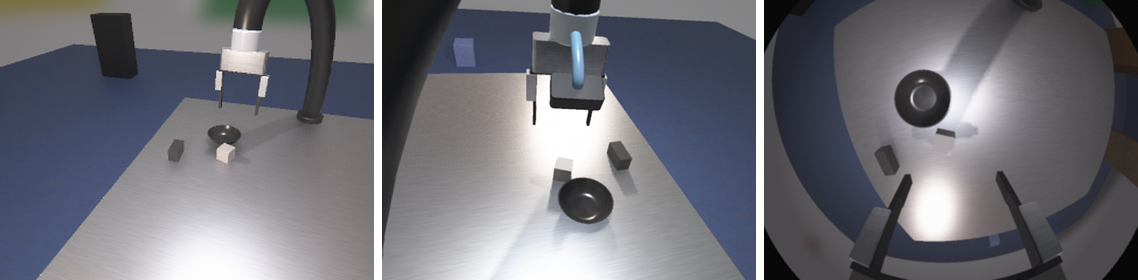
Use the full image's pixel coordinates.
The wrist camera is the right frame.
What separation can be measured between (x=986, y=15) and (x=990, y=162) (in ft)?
1.129

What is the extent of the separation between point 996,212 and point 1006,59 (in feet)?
1.502

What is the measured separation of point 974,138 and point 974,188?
147 mm

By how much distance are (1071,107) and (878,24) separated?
21.17 inches

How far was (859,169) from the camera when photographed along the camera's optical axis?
129.9 centimetres

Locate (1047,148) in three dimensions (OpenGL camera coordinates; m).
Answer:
(0.271, -0.024, -0.287)

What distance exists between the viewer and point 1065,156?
0.301 metres

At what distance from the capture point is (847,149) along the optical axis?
1192mm

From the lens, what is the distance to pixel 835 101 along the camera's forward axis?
970mm

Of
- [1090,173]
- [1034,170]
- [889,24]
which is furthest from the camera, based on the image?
[1090,173]

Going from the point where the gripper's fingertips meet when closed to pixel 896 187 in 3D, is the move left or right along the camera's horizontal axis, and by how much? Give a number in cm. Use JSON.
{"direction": "left", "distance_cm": 16.4}

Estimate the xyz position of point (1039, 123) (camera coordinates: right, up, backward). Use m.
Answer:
(0.218, 0.042, -0.260)

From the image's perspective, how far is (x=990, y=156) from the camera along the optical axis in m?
0.293

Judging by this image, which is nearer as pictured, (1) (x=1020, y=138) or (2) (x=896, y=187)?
(1) (x=1020, y=138)

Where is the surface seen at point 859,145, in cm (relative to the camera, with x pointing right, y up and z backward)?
(-24.3, -1.5, -28.2)

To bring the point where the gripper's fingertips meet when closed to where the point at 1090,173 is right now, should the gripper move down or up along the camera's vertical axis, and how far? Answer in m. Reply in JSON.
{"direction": "down", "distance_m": 0.132}

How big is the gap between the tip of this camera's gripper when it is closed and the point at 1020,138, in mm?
225

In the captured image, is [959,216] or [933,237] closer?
[959,216]

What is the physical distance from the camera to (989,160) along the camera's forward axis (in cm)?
29.7

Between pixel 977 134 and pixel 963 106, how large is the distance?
6.7cm

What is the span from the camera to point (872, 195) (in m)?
1.472

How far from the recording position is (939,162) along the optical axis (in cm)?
29.8

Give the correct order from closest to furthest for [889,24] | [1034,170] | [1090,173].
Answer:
[889,24] → [1034,170] → [1090,173]

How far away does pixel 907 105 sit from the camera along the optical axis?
23.8cm

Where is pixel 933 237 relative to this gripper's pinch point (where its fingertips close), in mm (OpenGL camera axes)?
(-84, -406, -329)

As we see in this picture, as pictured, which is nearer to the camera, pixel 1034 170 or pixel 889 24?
pixel 889 24

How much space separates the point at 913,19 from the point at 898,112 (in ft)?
0.678
